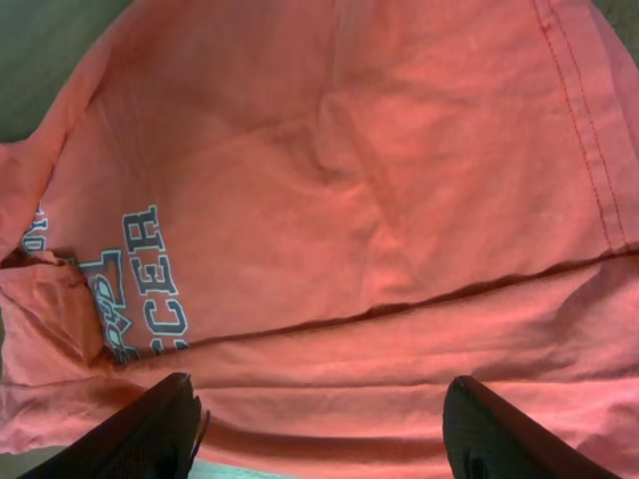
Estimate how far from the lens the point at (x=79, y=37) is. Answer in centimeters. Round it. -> 37
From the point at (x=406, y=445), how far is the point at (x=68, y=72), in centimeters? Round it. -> 41
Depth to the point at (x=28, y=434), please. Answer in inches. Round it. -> 19
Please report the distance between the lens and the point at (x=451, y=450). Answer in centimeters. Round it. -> 9
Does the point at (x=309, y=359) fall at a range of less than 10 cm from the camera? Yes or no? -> no
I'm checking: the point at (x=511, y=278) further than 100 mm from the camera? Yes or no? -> yes
